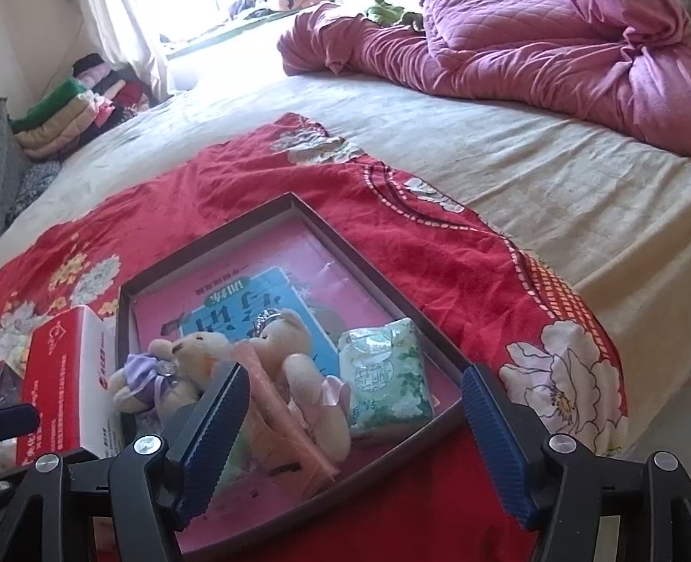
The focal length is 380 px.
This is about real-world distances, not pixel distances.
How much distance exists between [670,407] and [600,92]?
44.7 centimetres

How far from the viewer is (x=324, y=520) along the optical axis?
0.606ft

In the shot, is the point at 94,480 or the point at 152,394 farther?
the point at 152,394

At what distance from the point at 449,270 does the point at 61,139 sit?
2038 mm

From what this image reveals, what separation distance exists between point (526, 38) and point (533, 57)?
0.116 meters

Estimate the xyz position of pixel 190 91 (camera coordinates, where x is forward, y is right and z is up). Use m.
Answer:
(1.553, -0.754, 0.904)

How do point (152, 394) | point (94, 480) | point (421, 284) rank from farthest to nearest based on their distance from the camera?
1. point (421, 284)
2. point (152, 394)
3. point (94, 480)

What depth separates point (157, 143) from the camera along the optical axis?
3.106ft

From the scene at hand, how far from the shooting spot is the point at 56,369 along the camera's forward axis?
216mm

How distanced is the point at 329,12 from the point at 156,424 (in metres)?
1.156

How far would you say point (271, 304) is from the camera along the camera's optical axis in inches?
12.94

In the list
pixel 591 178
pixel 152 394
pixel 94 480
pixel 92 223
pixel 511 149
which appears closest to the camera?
pixel 94 480

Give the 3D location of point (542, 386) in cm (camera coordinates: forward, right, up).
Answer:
(20.6, 12.2, -6.6)

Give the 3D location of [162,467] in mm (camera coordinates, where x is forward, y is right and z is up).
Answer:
(72, -42, -43)

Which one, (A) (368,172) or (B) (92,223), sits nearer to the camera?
(A) (368,172)

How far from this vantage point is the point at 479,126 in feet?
1.651

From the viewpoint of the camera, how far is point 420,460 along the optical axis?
0.198 m

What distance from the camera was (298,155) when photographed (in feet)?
1.812

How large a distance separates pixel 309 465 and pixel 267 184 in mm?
386

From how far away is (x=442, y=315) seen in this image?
0.266m

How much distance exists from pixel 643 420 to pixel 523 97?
50.4cm

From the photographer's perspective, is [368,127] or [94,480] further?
[368,127]

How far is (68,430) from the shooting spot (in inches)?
6.94
